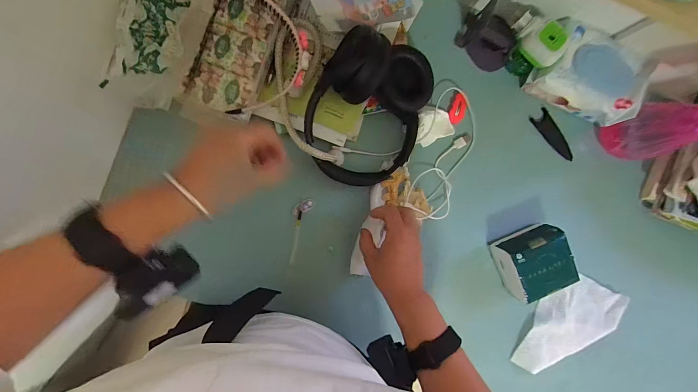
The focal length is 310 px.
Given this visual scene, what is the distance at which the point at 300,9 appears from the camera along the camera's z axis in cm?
44.0

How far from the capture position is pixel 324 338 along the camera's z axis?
0.357 metres

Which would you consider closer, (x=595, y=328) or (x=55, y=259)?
(x=55, y=259)

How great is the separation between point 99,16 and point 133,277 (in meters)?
0.280

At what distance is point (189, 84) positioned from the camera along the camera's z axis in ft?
1.299

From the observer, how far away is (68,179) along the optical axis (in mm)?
319

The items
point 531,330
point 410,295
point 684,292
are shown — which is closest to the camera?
point 410,295

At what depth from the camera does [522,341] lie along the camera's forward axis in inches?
20.33

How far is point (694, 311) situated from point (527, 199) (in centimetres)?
48.4

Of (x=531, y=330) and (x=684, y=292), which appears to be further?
(x=684, y=292)

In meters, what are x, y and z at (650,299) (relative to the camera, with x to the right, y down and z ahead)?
(0.726, 0.249, 0.747)

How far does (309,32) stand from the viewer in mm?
439

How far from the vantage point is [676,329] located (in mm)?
692

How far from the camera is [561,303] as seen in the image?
1.726 ft

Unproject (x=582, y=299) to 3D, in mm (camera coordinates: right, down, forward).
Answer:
(398, 176, 529)

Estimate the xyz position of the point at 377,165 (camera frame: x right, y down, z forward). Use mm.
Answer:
(44, -48, 487)

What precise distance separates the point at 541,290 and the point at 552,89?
11.90 inches

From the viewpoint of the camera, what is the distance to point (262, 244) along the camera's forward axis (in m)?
0.454

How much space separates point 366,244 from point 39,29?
401mm

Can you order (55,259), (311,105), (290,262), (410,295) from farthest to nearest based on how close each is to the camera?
(290,262), (311,105), (410,295), (55,259)

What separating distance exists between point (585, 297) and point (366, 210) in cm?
40.8

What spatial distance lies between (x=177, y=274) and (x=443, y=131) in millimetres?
413

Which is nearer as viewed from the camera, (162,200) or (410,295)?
(162,200)
